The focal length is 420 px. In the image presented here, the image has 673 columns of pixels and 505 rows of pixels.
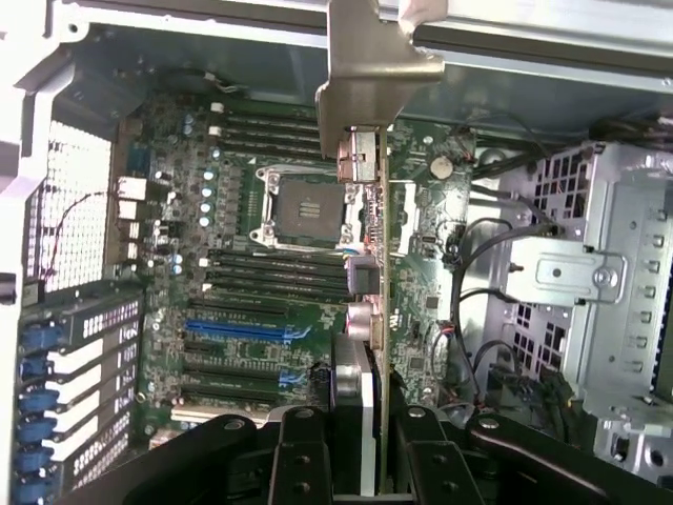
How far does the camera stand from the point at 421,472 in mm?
79

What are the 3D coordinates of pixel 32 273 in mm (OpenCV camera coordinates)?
(-176, 9, 237)

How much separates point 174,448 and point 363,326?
7.0 centimetres

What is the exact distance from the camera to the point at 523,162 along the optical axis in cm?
37.9

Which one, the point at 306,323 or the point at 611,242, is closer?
the point at 611,242

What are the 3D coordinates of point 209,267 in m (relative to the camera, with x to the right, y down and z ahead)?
(-0.113, 0.009, 0.372)

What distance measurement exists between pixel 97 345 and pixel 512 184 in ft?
1.250

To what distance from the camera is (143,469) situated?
0.269ft

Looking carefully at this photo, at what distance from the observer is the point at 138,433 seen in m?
0.386

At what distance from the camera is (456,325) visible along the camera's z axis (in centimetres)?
37.6

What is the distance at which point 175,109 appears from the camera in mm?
366

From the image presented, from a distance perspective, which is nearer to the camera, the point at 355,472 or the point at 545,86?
the point at 355,472

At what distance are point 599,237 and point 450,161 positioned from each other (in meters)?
0.134

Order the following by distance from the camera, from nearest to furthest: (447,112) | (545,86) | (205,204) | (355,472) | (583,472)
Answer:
(583,472) < (355,472) < (545,86) < (447,112) < (205,204)

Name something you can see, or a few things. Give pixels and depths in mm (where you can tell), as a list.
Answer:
- silver bracket [369, 74]: 93 mm
- gpu [369, 231]
- green motherboard [209, 209]: 366 mm

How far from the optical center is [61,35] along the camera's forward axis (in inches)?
8.67

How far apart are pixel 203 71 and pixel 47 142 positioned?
0.122 metres

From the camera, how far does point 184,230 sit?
37.4cm
